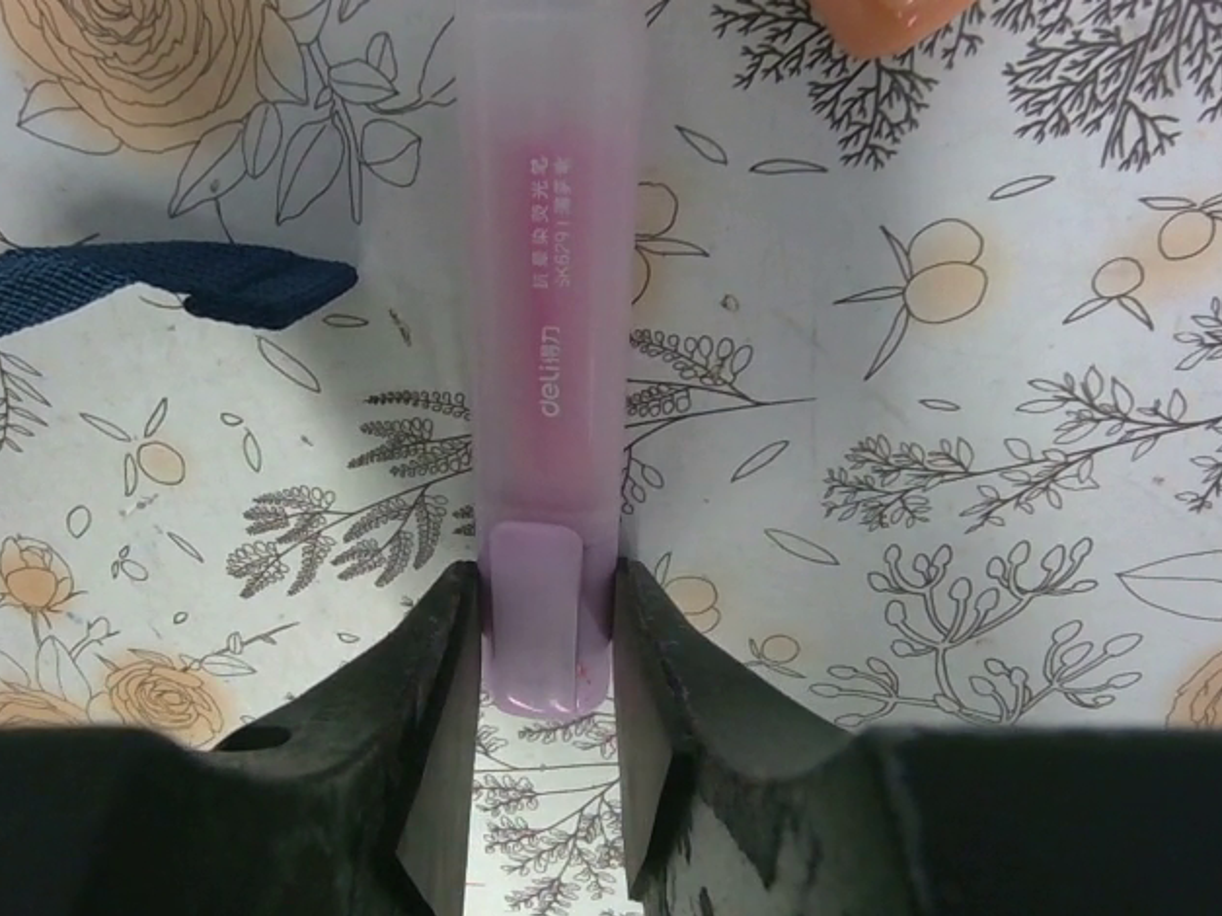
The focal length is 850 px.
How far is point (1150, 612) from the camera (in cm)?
14.1
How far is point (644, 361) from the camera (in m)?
0.131
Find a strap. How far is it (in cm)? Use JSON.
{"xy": [10, 322], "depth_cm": 13.3}
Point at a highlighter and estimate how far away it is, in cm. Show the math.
Location: (546, 293)
Opposite edges: (471, 356), (625, 360)
Apparent span = √((625 − 471)² + (360 − 356)²) = 154 px
True span ≈ 2.2 cm
Depth = focal length × true span ÷ apparent span = 850 × 2.2 ÷ 154 = 12.1 cm
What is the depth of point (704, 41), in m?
0.108
